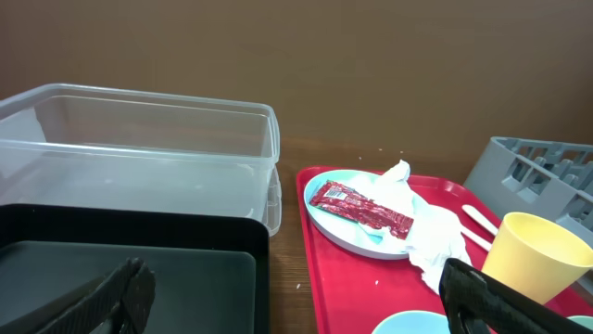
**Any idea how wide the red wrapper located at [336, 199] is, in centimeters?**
Around 3.3 centimeters, I'd say.

